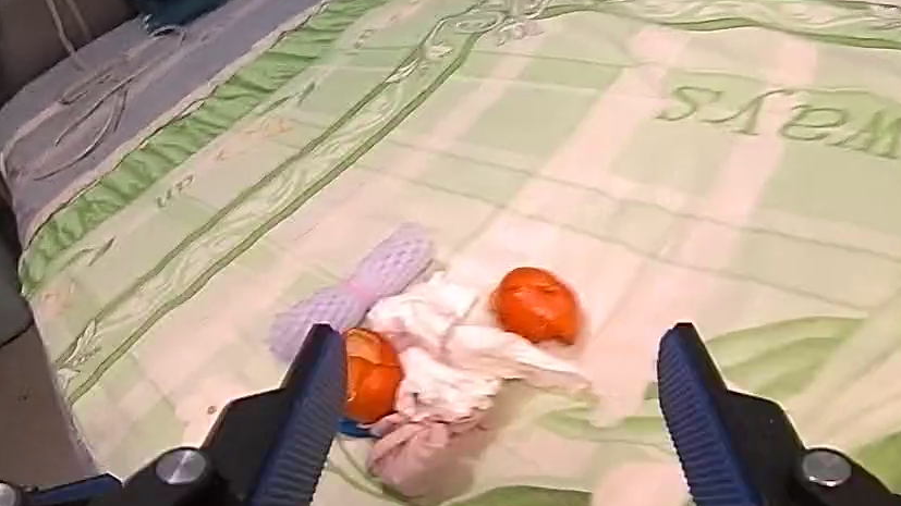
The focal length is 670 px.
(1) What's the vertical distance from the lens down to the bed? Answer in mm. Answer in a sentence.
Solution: The camera is at 325 millimetres.
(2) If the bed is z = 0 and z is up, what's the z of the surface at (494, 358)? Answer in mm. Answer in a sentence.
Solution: Its height is 33 millimetres.
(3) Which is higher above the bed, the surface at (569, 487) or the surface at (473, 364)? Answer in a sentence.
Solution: It's the surface at (473, 364).
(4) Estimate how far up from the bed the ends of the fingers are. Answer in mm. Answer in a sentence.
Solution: The tips are 226 millimetres up.
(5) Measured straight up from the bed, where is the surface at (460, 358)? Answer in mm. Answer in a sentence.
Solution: It's 39 millimetres up.
